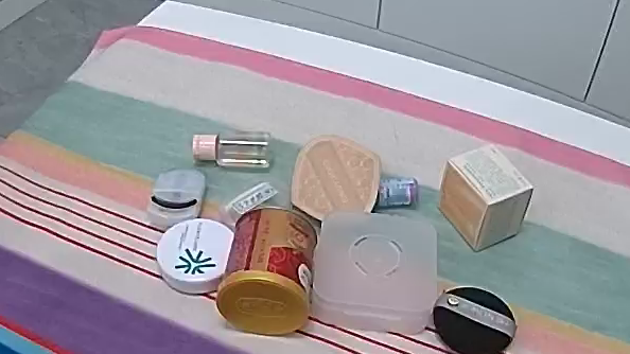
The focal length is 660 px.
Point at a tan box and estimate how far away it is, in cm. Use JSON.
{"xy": [485, 197], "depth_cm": 42.5}
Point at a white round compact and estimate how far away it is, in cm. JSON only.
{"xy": [198, 255], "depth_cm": 43.5}
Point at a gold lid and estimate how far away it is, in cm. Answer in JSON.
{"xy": [264, 305], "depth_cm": 39.0}
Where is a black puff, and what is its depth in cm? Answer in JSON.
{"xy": [469, 332], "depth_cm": 39.9}
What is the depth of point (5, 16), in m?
1.518
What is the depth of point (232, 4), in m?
1.496
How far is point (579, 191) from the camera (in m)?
0.502
